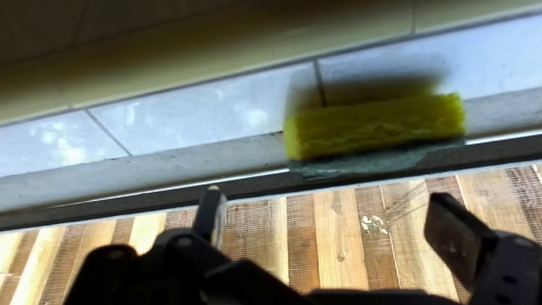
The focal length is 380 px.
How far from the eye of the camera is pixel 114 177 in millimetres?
307

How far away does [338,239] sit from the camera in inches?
54.10

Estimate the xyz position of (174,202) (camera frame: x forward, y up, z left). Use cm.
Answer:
(32.5, -4.4, 8.4)

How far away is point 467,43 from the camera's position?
0.488ft

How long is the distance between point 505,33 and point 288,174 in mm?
180

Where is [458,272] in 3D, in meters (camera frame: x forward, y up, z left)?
(0.137, -0.043, -0.066)

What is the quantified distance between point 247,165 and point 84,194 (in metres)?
0.159

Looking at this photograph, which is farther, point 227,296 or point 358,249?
point 358,249

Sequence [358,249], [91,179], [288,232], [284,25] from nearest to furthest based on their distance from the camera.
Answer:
[284,25]
[91,179]
[358,249]
[288,232]

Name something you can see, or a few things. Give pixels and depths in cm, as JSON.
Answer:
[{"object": "windowsill", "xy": [195, 109], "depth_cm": 17.7}, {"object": "sponge", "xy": [374, 127], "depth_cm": 16.2}]

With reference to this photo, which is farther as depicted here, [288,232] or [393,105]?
[288,232]

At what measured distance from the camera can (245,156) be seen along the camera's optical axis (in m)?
0.283

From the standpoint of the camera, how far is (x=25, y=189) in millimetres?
321

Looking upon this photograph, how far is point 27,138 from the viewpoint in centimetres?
19.2

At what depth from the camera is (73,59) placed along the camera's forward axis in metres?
0.166

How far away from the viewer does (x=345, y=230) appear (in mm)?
1382

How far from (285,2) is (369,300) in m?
0.111

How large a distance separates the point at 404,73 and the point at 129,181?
9.46 inches
